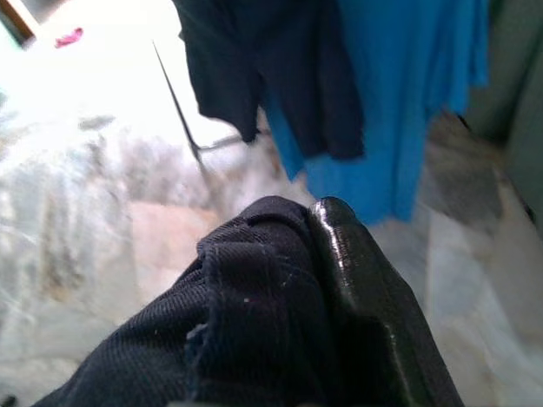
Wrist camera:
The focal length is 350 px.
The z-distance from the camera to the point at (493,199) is 90.9 cm.
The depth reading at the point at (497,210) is 89.3 cm.
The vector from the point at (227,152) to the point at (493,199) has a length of 80.6 cm.
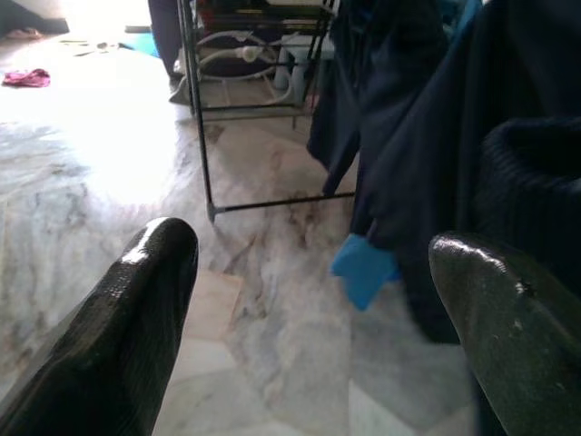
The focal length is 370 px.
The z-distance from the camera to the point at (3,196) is 116.9 cm.
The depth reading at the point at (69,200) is 118.0 cm.
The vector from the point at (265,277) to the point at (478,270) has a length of 94.3 cm.
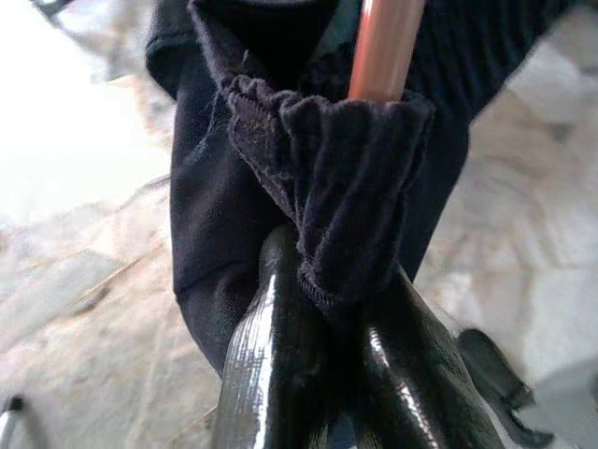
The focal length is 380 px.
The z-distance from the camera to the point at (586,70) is 82.2 cm.
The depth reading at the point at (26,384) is 65.2 cm.
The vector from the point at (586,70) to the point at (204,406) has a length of 104.2 cm.
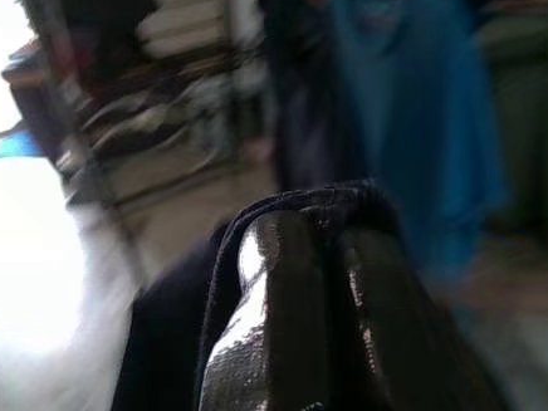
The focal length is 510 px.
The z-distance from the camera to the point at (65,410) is 103.4 cm.
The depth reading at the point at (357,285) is 6.8 cm.
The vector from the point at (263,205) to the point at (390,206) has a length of 2.5 cm.
